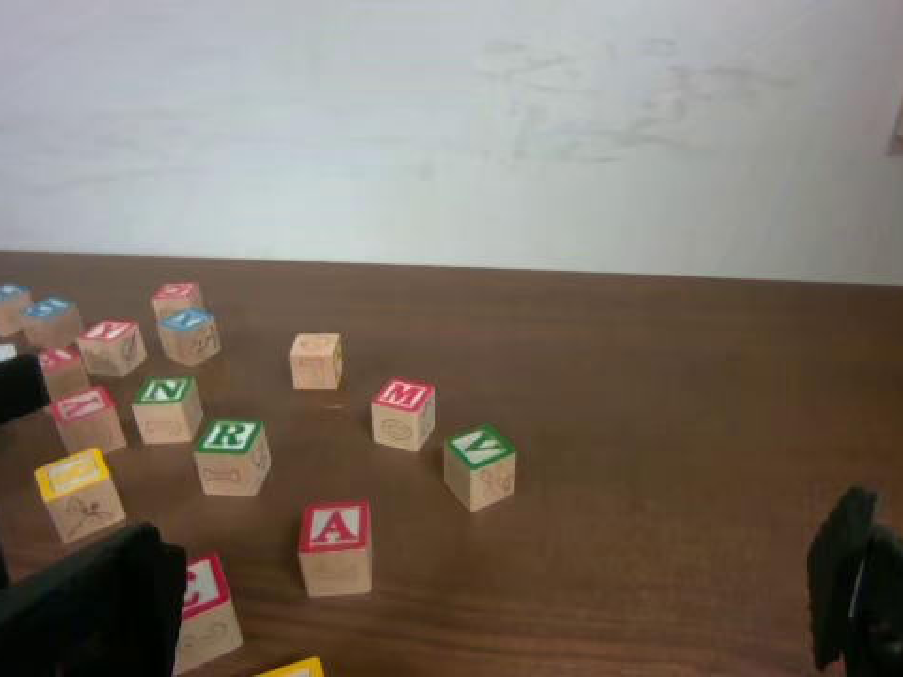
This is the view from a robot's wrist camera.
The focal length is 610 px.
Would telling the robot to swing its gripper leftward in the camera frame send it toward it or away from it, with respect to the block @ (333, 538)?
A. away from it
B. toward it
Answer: B
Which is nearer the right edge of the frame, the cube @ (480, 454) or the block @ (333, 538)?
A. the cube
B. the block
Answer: A
